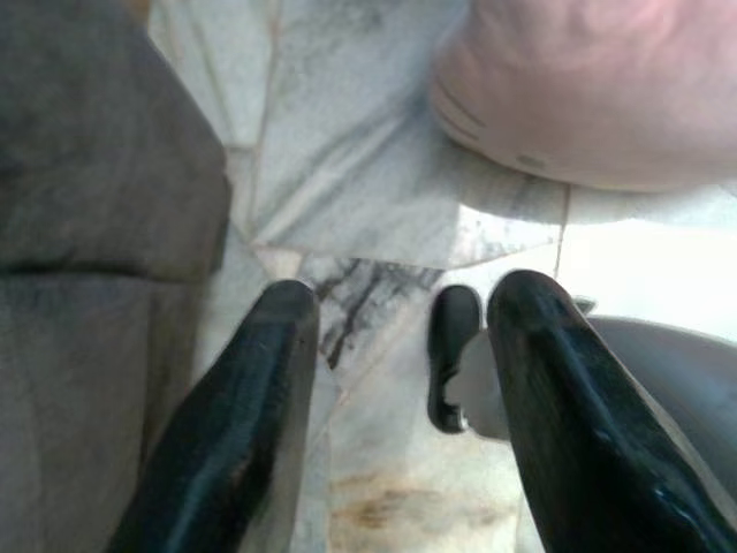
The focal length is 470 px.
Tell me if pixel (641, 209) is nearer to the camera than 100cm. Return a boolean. true
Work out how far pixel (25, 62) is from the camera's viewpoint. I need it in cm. It's roughly 25.4cm from the lens.
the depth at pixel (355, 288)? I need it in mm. 640mm from the camera.
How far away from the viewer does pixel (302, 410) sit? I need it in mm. It's about 81mm away.
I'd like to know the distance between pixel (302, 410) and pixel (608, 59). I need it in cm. 38.2cm
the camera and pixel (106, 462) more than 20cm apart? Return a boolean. true
